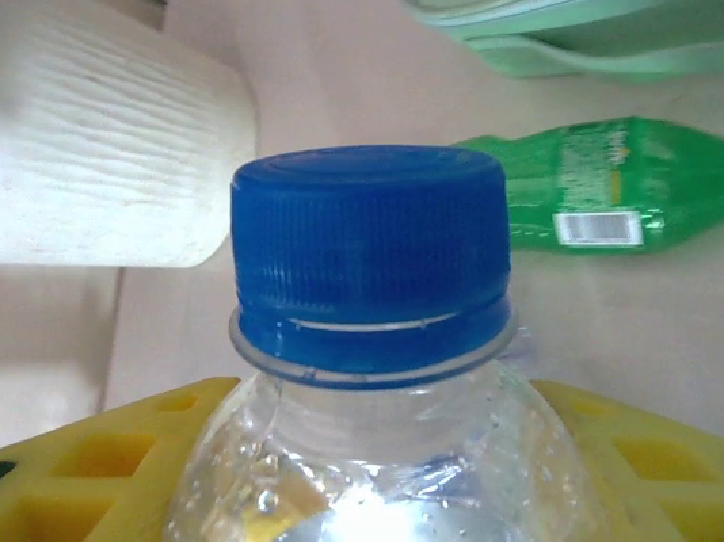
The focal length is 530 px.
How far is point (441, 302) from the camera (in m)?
0.07
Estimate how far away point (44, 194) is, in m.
0.38
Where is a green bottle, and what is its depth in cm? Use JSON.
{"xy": [598, 206], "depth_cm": 21.4}
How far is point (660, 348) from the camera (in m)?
0.24
